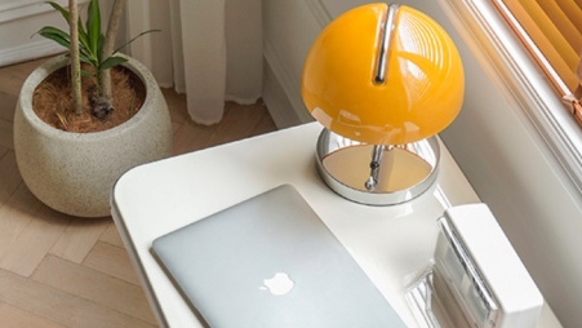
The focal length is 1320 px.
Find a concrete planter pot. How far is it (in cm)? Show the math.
Position in the image: (87, 154)
Edge pixels: (20, 168), (169, 123)
Size in pixels = sqrt((169 - 20)^2 + (168 - 123)^2) = 156 px
Actual size ≈ 32.0 cm
Distance from the camera = focal length * actual size / size in pixels = 1320 * 32.0 / 156 = 270.8 cm
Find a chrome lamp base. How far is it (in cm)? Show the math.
Position in the image: (377, 169)
Edge pixels: (316, 164), (438, 173)
Size in pixels = sqrt((438 - 316)^2 + (173 - 164)^2) = 122 px
Actual size ≈ 18.3 cm
Distance from the camera = focal length * actual size / size in pixels = 1320 * 18.3 / 122 = 198.0 cm
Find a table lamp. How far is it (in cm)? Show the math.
Position in the image: (382, 102)
Edge pixels: (374, 203), (390, 4)
Size in pixels = sqrt((390 - 374)^2 + (203 - 4)^2) = 200 px
Actual size ≈ 27.2 cm
Distance from the camera = focal length * actual size / size in pixels = 1320 * 27.2 / 200 = 179.5 cm
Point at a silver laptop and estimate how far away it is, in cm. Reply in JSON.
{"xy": [279, 293], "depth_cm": 183.0}
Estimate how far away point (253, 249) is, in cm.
188.3
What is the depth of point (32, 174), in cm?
274.1
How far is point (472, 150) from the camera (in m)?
2.15
